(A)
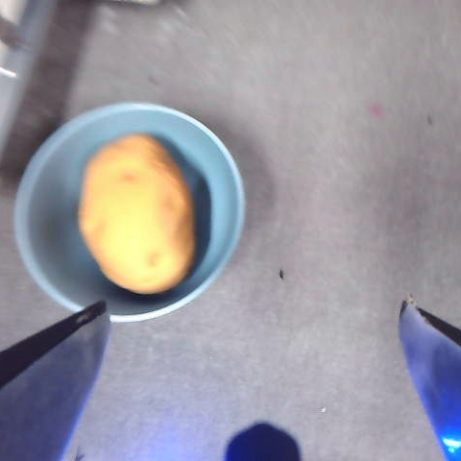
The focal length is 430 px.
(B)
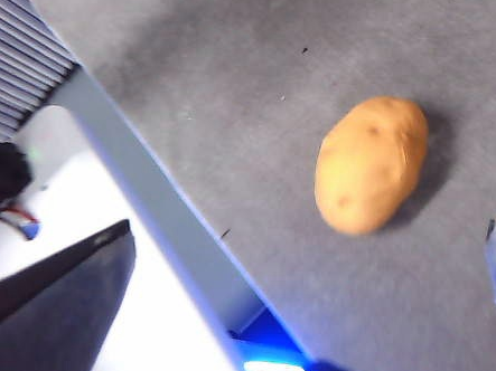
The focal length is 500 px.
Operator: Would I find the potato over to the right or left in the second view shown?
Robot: Right
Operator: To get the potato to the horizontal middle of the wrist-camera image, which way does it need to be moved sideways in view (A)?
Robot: Right
